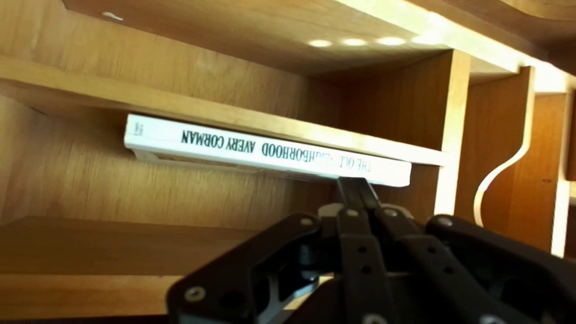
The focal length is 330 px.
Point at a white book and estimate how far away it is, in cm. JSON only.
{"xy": [167, 142], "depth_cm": 16.8}
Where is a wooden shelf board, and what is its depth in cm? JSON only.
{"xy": [66, 93], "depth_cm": 14.5}
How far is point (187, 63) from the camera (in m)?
0.29
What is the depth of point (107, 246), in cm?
19.3
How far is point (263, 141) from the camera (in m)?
0.18
